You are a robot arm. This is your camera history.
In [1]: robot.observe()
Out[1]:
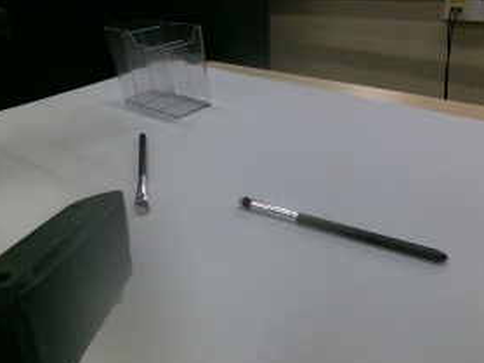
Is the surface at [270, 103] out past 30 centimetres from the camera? Yes.
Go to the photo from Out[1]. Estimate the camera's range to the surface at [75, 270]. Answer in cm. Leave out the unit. 7.1
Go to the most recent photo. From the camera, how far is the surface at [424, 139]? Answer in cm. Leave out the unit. 36.7
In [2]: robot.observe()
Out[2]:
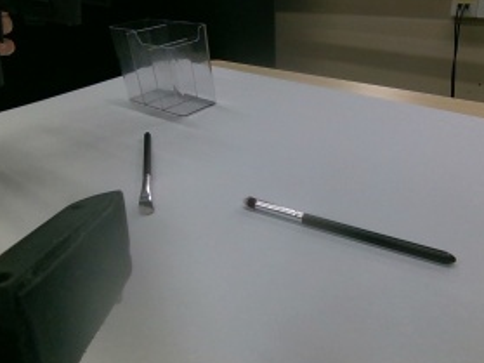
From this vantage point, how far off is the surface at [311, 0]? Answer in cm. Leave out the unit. 163.6
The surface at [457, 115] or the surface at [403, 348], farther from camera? surface at [457, 115]
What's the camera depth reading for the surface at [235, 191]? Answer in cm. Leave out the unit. 32.1
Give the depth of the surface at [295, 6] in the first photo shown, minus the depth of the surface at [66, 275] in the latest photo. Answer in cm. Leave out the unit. 161.7
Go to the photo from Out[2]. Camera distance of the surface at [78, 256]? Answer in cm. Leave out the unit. 7.3
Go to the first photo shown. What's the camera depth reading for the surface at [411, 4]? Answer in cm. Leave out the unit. 136.3
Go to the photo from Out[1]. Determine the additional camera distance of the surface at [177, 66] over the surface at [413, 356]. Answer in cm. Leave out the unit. 28.6
